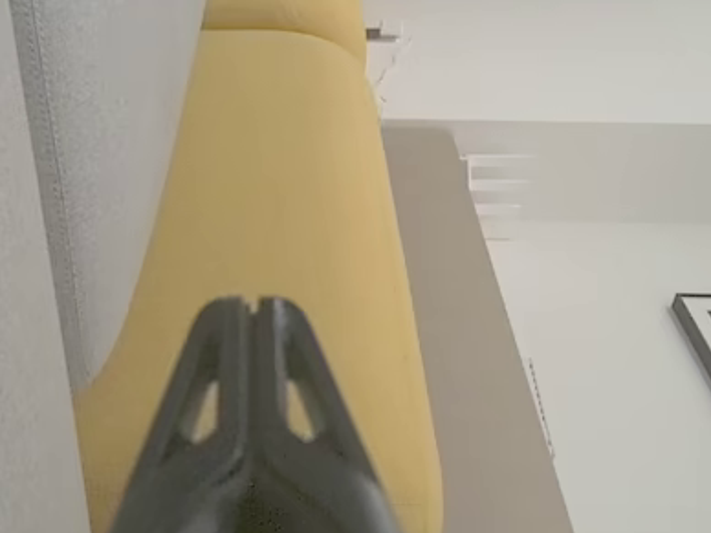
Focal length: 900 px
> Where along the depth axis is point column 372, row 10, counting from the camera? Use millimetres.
2660 mm
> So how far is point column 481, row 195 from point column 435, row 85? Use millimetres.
304 mm
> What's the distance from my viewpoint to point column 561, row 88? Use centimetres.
228.4 cm
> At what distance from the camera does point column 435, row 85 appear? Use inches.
89.2 in
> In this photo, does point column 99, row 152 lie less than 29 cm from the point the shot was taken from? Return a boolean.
false
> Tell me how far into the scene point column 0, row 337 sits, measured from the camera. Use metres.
0.360 m
